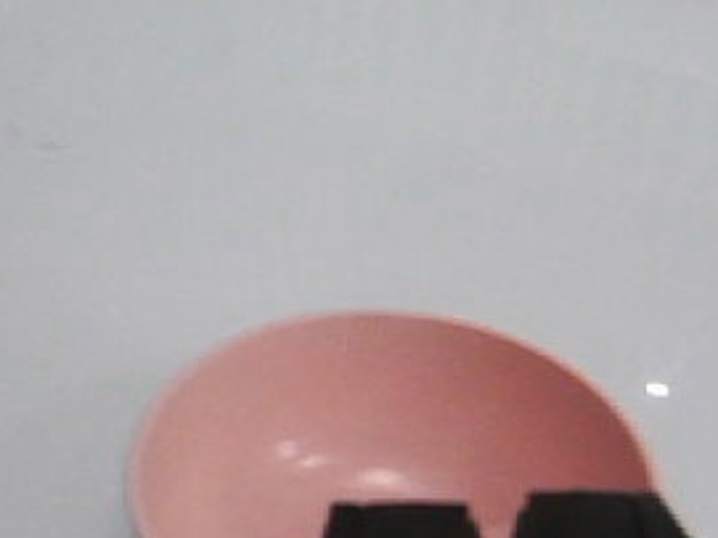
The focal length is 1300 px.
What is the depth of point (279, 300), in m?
0.488
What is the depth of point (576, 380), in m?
0.378
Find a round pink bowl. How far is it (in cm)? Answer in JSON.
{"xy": [306, 417], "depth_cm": 38.5}
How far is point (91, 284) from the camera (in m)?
0.482
